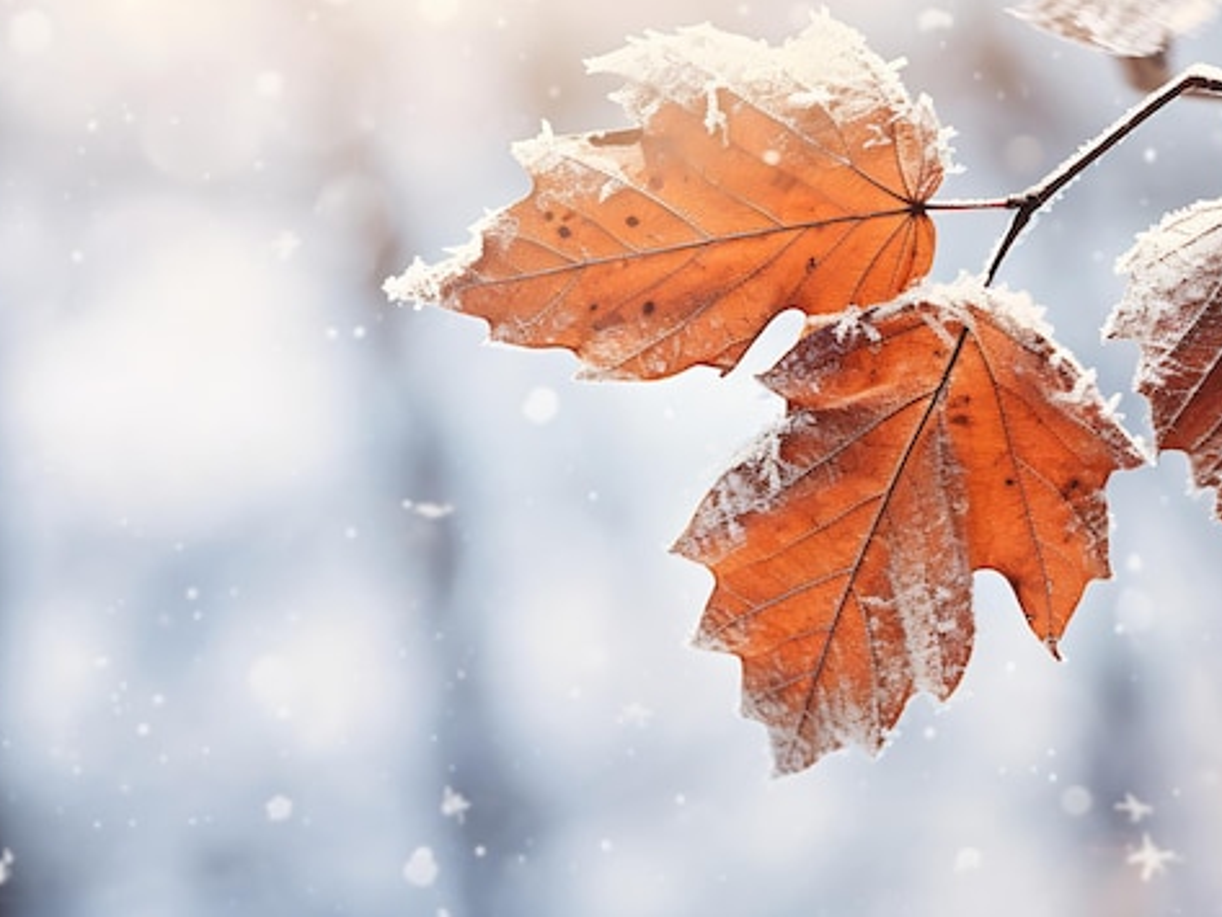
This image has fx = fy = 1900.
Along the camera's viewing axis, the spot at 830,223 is 0.290 meters out.
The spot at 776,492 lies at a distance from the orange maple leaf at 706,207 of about 0.044 meters.
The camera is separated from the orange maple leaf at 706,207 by 0.285 meters.
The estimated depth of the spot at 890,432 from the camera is 0.292 meters.
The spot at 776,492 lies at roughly 0.289 meters from the camera.
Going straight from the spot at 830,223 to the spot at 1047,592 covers 0.067 meters.
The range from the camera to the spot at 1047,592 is 0.294 meters.
